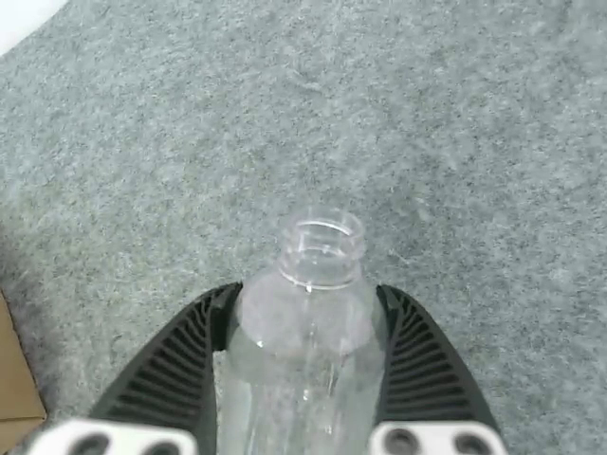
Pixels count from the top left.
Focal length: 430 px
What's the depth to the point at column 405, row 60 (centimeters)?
Somewhere near 28.6 centimeters.
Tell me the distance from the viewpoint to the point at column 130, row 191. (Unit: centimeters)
It's roughly 29.5 centimeters from the lens.
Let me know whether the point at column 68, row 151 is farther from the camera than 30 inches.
no
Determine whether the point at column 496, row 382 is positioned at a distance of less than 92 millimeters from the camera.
no
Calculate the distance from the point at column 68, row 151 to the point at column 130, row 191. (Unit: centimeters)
7.4 centimeters
